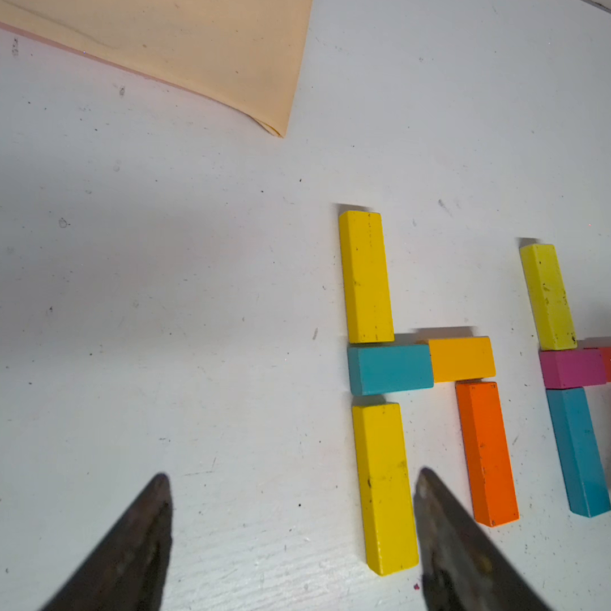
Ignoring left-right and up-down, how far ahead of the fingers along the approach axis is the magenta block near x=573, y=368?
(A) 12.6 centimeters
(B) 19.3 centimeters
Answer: B
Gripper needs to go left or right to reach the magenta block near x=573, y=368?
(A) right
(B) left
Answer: A
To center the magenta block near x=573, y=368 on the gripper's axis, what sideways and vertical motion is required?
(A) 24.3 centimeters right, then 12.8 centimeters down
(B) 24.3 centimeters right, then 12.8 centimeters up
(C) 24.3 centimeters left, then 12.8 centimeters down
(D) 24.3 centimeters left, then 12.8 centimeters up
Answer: A
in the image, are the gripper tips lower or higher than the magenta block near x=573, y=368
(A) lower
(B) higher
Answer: A
